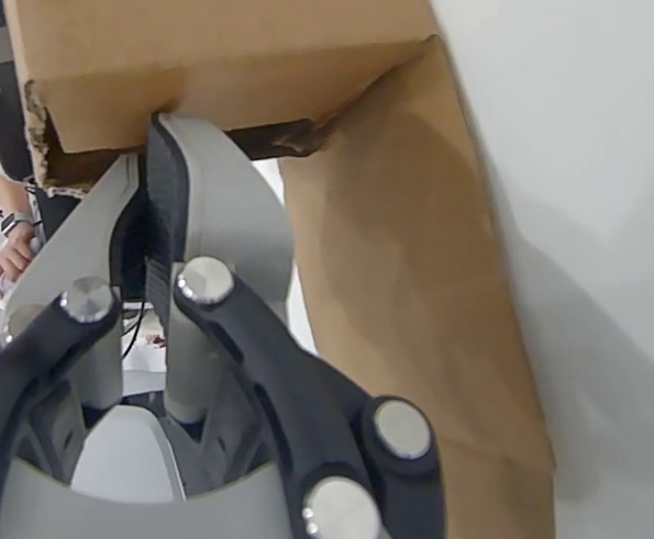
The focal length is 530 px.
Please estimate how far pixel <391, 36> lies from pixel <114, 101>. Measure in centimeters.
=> 6
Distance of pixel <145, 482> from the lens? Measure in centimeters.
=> 52
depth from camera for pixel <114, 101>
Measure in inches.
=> 4
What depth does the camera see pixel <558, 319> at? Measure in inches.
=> 4
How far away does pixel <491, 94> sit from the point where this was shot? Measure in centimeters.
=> 10
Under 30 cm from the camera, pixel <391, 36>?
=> Yes
